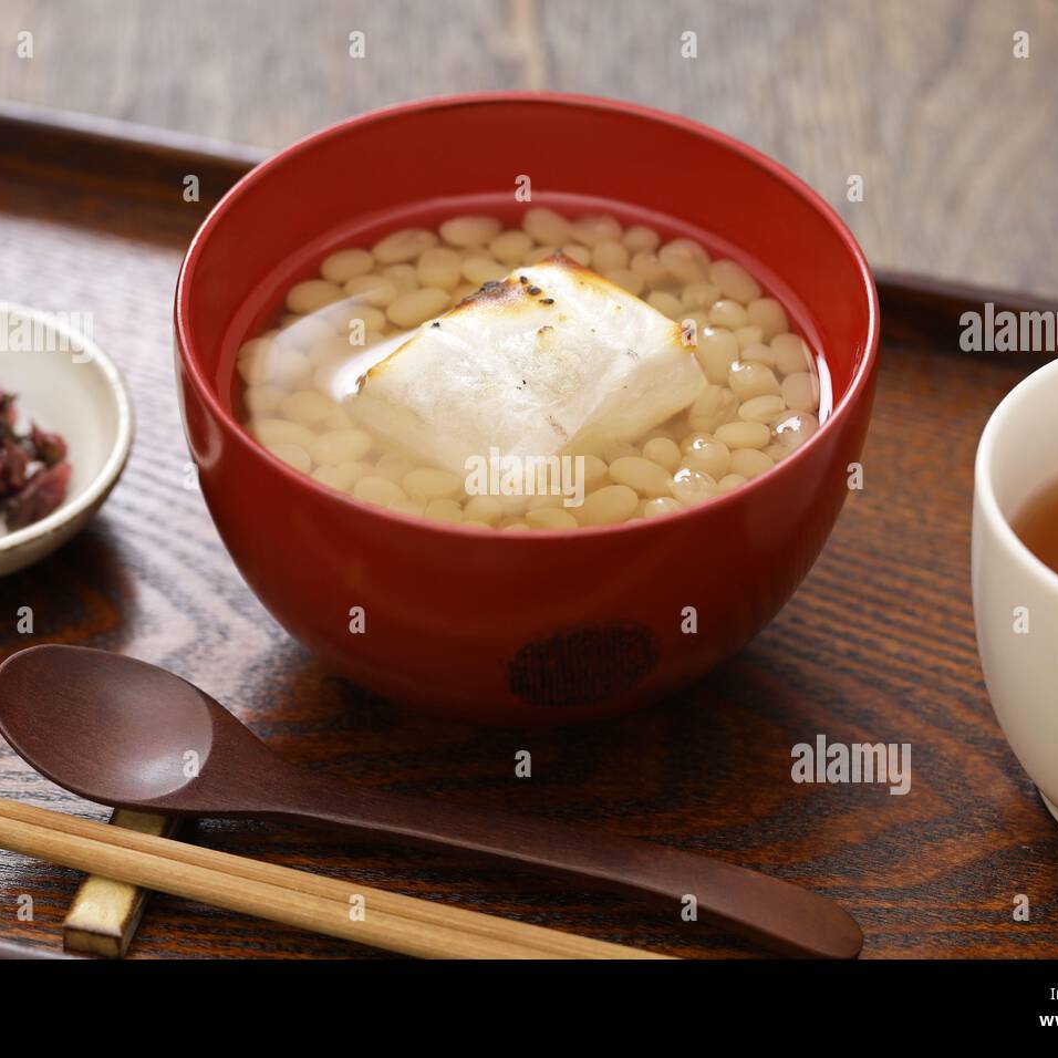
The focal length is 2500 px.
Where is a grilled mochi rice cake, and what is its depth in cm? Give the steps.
Position in the image: (532, 372)
Endpoints: (351, 403), (687, 343)
Span in pixels = √((687 - 351)² + (403 - 343)²) = 341 px
Physical span ≈ 6.2 cm
Depth = focal length · physical span / span in pixels = 2500 · 6.2 / 341 = 45.5 cm
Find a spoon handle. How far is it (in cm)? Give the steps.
Position in the image: (592, 862)
Endpoints: (281, 794), (860, 936)
Span in pixels = √((860 - 281)² + (936 - 794)²) = 596 px
Physical span ≈ 10.4 cm
Depth = focal length · physical span / span in pixels = 2500 · 10.4 / 596 = 43.6 cm
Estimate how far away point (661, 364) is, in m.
0.46
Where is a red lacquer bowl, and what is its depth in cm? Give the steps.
Position in the image: (480, 578)
Endpoints: (324, 134), (698, 675)
Span in pixels = √((698 - 324)² + (675 - 134)²) = 658 px
Physical span ≈ 11.8 cm
Depth = focal length · physical span / span in pixels = 2500 · 11.8 / 658 = 44.8 cm
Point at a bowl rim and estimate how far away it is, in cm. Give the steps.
Position in the image: (525, 96)
Endpoints: (179, 292), (875, 292)
Span in pixels = 875 - 179 = 696 px
Physical span ≈ 13.1 cm
Depth = focal length · physical span / span in pixels = 2500 · 13.1 / 696 = 47.1 cm
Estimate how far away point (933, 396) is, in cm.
54.5
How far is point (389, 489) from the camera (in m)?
0.45
